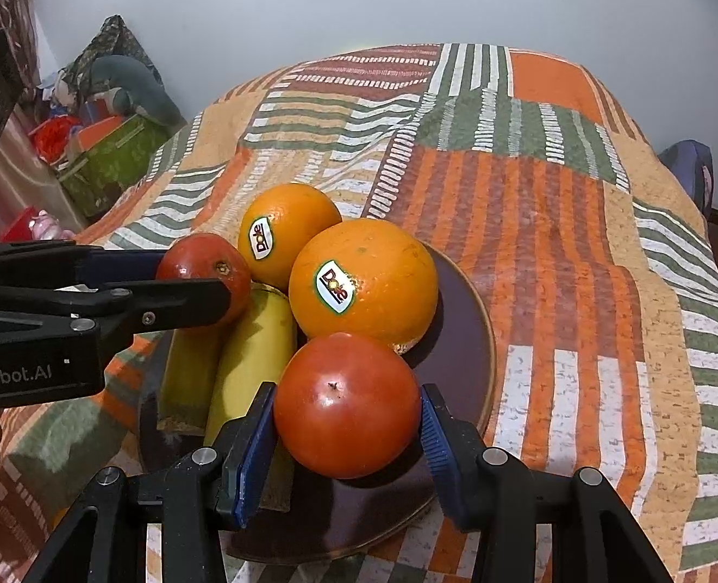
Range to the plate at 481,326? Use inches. 5.5
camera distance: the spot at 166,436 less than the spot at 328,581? No.
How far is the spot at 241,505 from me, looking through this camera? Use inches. 2.5
